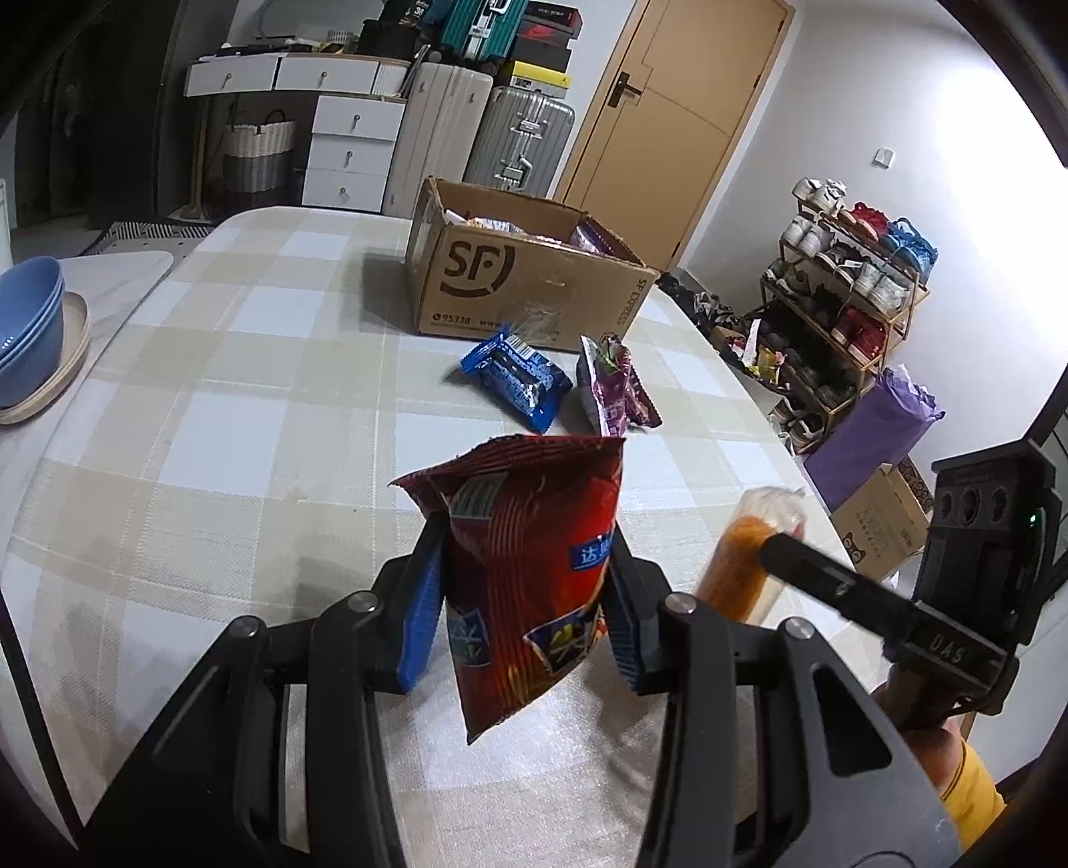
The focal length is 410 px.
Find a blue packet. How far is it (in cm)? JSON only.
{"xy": [518, 374], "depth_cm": 29.4}
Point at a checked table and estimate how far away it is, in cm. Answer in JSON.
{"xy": [234, 414], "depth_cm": 20.8}
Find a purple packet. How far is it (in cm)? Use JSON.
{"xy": [615, 388], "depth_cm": 30.5}
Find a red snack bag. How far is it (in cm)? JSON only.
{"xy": [535, 581], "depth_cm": 8.5}
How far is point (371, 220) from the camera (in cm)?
48.6
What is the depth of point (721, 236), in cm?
231.5
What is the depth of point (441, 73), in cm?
114.4
